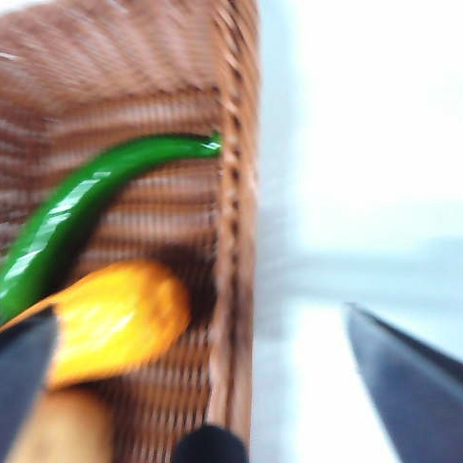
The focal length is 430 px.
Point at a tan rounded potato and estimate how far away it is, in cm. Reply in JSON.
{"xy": [68, 426], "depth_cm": 5.4}
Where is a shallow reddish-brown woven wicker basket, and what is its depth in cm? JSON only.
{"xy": [53, 82], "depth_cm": 25.9}
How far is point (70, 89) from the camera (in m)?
0.263
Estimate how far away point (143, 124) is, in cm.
25.6
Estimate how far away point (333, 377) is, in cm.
21.2
